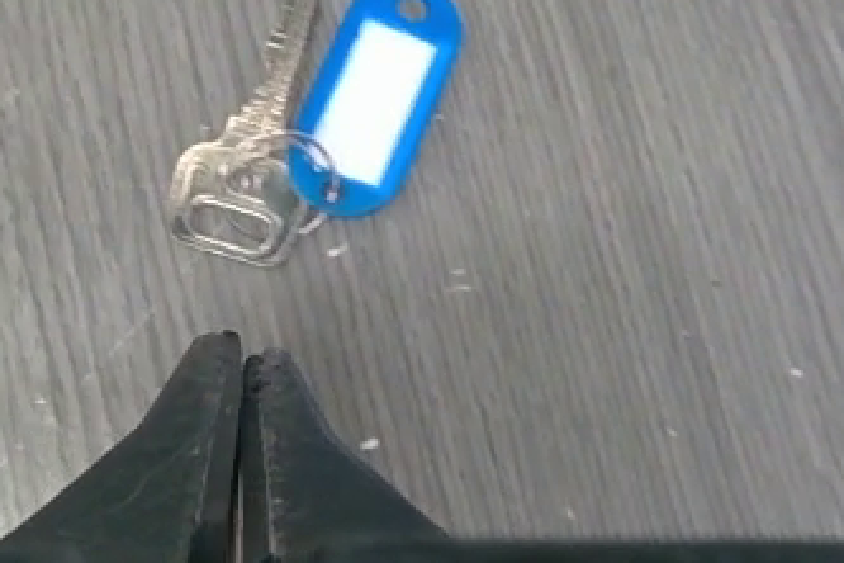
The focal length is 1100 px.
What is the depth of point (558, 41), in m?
0.206
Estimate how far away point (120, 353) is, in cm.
19.3
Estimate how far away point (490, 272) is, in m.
0.198
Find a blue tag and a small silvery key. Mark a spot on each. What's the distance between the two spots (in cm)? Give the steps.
Blue tag: pixel (396, 41), depth ≈ 20.0 cm
Small silvery key: pixel (239, 214), depth ≈ 19.9 cm
Difference across the image ≈ 4.2 cm
Depth difference = 20.0 - 19.9 = 0.1 cm
Straight-line distance = sqrt(difference across the image^2 + depth difference^2) = sqrt(4.2^2 + 0.1^2) = 4.2 cm
